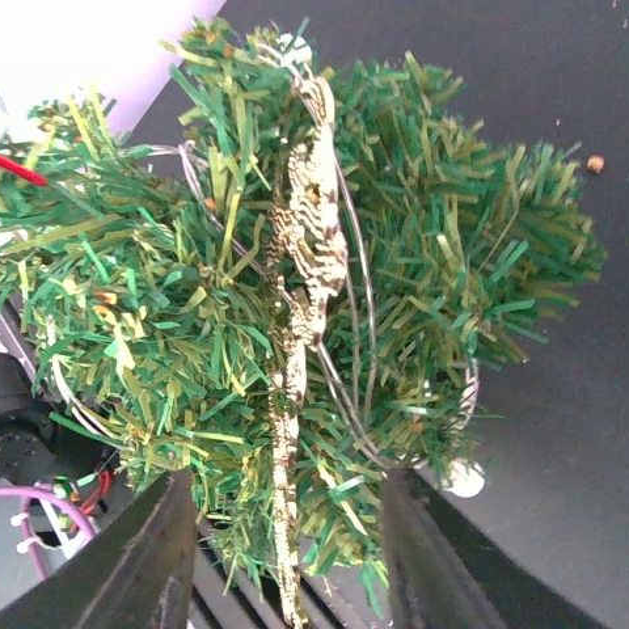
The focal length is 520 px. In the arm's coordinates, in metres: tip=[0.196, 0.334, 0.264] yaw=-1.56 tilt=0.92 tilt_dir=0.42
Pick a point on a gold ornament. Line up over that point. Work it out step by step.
Gold ornament: at (305, 261)
Going straight down, the gripper lands at: (350, 498)
Offset right in the image ≈ 0.003 m
Offset up in the image ≈ 0.050 m
Image right, in the arm's axes = (cos(yaw), sin(yaw)) = (cos(-1.56), sin(-1.56)) = (0.011, -1.000)
Image up, in the arm's axes = (-sin(yaw), cos(yaw)) = (1.000, 0.011)
Move = offset right × image right + offset up × image up = 0.003 × (0.011, -1.000) + 0.050 × (1.000, 0.011) = (0.050, -0.002) m
Goal = tip + move = (0.196, 0.334) + (0.050, -0.002) = (0.246, 0.332) m
Length of the move = √(0.050² + (-0.002)²) = 0.050 m
Lined up already (within 0.02 m)? 0.050 ≥ 0.02, so no
